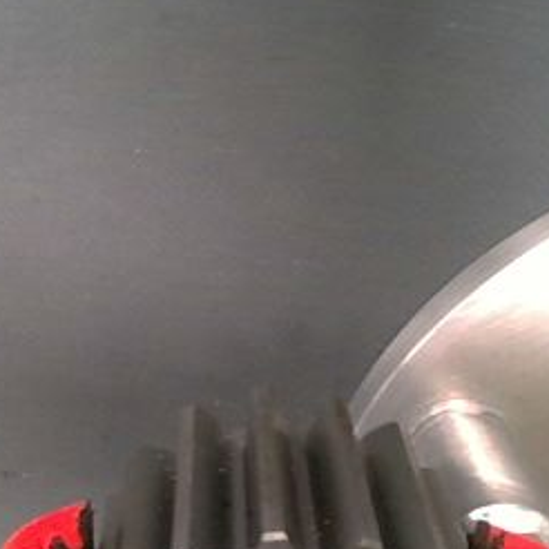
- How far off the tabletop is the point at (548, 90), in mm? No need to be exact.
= 0
